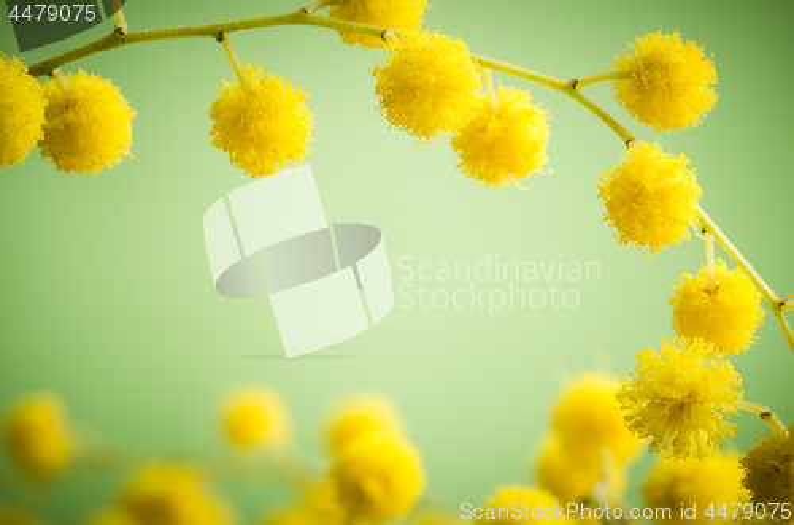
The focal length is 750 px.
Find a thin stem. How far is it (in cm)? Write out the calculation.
Position in the image: (197, 34)
Edge pixels: (29, 68), (385, 27)
Size in the image = sqrt((385 - 29)^2 + (68 - 27)^2) = 358 px
Actual size: about 2.8 cm
Depth = focal length * actual size / size in the image = 750 * 2.8 / 358 = 5.9 cm
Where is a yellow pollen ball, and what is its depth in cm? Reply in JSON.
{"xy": [682, 398], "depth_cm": 5.5}
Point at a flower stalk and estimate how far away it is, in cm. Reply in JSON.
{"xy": [235, 62], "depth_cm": 5.7}
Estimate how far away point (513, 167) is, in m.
0.063
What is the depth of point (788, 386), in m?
0.087
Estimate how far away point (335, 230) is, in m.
0.081
